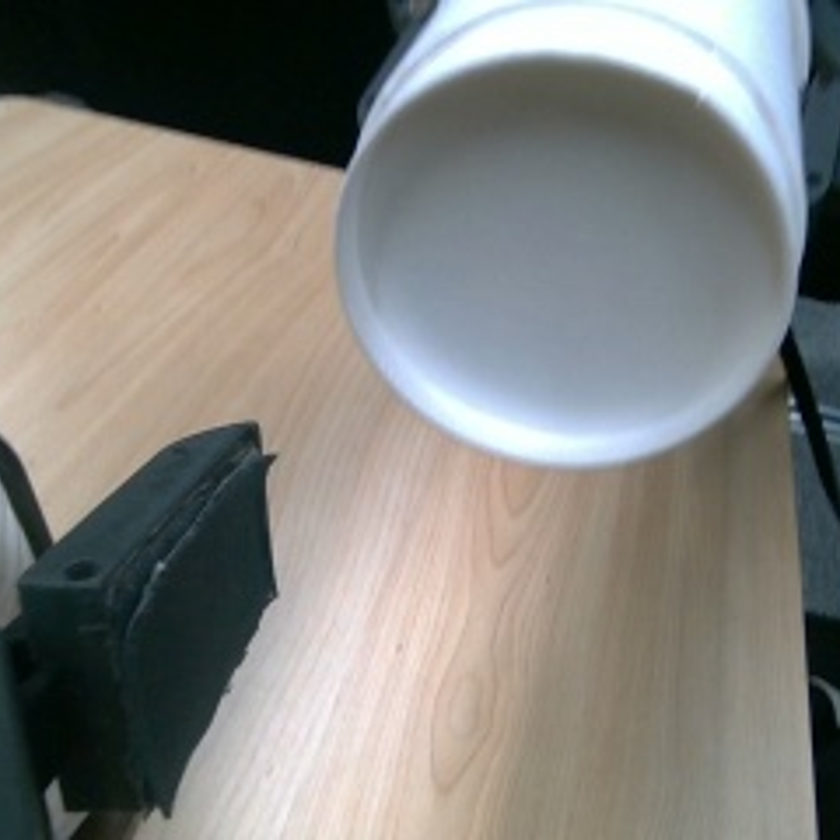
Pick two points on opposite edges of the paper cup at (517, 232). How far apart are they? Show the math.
Physical span: about 5.9 cm
Edge pixels: (341, 232), (803, 232)
Apparent span = 803 - 341 = 462 px
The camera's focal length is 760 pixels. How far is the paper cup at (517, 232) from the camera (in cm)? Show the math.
Distance from the camera = focal length * physical span / apparent span = 760 * 5.9 / 462 = 9.7 cm
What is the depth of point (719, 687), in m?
0.303
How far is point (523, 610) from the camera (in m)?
0.318
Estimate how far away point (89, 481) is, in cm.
33.6
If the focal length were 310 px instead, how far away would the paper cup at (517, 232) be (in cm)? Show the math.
Distance from the camera = focal length * physical span / apparent span = 310 * 5.9 / 462 = 4.0 cm
